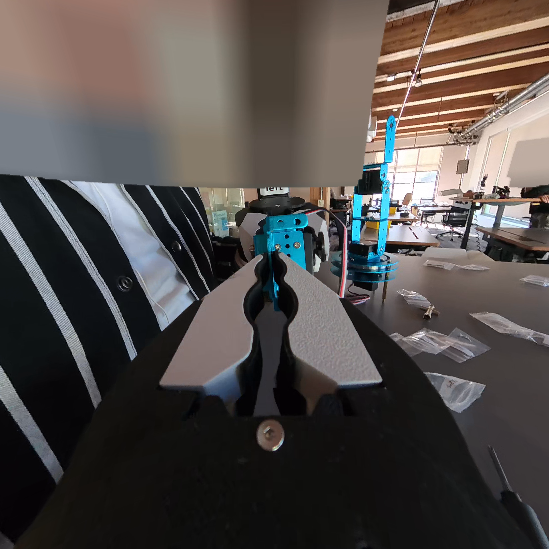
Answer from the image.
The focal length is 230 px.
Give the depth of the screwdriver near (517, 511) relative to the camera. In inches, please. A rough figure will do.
5 inches
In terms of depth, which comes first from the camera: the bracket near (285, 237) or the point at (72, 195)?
the bracket near (285, 237)
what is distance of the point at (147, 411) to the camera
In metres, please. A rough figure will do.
0.06 metres
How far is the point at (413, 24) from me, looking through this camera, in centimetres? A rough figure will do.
314 centimetres
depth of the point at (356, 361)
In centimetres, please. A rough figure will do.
7 centimetres
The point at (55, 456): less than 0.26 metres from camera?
yes
